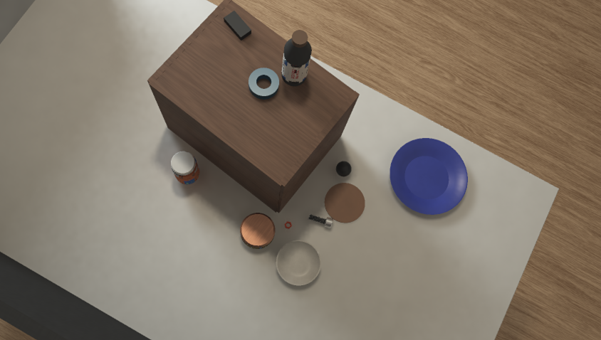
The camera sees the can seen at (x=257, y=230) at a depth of 1.39 m.
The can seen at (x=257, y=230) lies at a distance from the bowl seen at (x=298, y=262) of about 0.13 m.
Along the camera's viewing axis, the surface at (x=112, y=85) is 1.49 m out.
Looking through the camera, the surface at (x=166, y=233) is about 1.40 m away.
